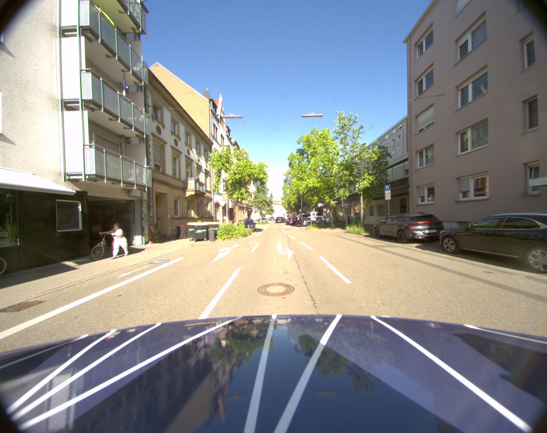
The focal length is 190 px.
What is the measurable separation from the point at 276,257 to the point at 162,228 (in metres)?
10.5

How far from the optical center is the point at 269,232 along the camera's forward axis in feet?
67.5

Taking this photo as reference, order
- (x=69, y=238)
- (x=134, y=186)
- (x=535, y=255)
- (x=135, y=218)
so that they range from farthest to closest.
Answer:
(x=135, y=218), (x=134, y=186), (x=69, y=238), (x=535, y=255)

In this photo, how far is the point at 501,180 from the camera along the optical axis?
9.38 meters

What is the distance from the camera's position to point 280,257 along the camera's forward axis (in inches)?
313

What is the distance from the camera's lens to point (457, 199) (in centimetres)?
1174

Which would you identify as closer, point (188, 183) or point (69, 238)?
point (69, 238)

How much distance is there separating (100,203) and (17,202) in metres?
5.99

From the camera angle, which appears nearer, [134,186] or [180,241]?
[134,186]

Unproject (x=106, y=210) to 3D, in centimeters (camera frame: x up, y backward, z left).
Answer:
(49, -1137, 993)

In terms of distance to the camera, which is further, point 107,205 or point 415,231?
point 107,205

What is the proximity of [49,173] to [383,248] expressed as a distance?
47.3 feet

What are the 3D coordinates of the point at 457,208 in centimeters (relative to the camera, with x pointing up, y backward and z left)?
(64, -1172, -1116)

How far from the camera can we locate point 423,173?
1431 cm

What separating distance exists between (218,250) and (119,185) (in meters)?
5.37

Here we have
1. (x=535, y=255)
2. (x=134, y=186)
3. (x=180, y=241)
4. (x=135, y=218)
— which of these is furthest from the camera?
(x=180, y=241)

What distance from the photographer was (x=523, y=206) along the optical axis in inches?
337

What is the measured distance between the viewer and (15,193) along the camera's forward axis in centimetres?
492

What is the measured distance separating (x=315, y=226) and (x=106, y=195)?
20239 mm

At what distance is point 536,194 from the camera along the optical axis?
8.29 metres

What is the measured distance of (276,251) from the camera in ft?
30.4

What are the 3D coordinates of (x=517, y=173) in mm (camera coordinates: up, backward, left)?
(2056, -8722, -11026)

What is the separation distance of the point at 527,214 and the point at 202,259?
14.3 m
